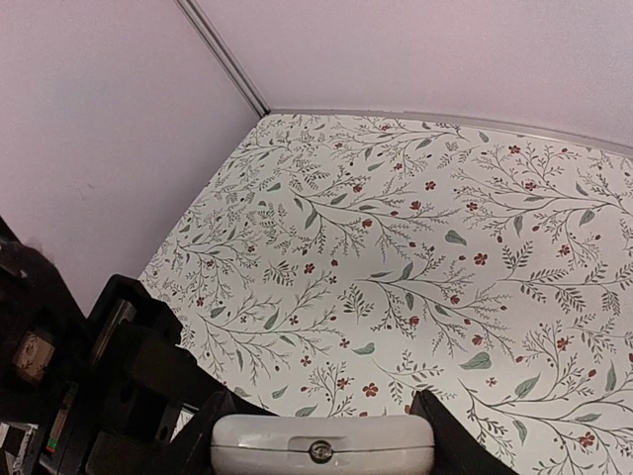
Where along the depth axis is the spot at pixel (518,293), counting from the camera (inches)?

around 13.0 in

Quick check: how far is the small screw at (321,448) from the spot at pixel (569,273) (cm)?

around 37.9 cm

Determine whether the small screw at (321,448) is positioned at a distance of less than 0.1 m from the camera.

yes

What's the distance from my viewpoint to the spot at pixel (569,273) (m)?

around 0.311 m

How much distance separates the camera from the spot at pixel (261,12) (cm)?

around 56.9 cm

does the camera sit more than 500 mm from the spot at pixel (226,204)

yes

